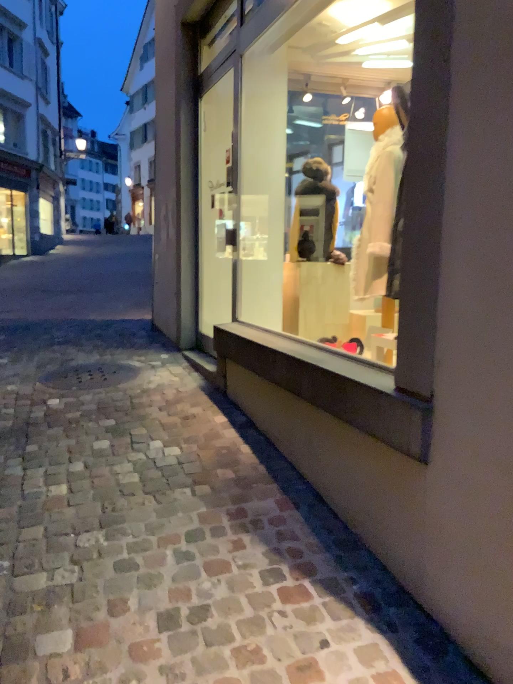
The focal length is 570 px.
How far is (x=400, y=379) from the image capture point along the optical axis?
1.85 meters

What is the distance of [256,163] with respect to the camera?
3.82 metres

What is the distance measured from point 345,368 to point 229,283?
1.91 metres

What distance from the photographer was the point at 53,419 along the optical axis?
3314 millimetres

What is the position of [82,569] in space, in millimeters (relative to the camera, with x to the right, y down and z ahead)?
(-593, 807, 1964)

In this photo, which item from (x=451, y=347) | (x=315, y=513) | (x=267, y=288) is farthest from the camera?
(x=267, y=288)

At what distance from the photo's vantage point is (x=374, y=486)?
6.64ft

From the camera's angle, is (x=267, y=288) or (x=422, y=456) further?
(x=267, y=288)

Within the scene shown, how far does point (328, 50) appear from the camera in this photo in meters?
4.42

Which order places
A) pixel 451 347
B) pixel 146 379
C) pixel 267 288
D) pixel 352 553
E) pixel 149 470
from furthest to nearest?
pixel 146 379 > pixel 267 288 > pixel 149 470 > pixel 352 553 > pixel 451 347

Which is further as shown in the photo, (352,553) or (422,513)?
(352,553)

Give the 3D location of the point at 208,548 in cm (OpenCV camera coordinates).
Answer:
(-17, 78, 210)

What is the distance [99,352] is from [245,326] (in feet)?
6.11

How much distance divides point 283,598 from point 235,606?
153mm

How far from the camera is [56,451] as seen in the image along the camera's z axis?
2.89 meters

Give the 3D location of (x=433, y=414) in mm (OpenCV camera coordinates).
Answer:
(526, 236, 1694)

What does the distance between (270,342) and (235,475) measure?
0.71 meters

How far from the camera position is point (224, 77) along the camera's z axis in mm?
3984

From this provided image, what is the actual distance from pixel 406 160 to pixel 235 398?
81.5 inches

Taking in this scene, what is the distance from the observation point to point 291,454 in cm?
273

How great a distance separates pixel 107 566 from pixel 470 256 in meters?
1.56

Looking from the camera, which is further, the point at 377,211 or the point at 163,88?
the point at 163,88

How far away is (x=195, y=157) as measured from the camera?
467cm
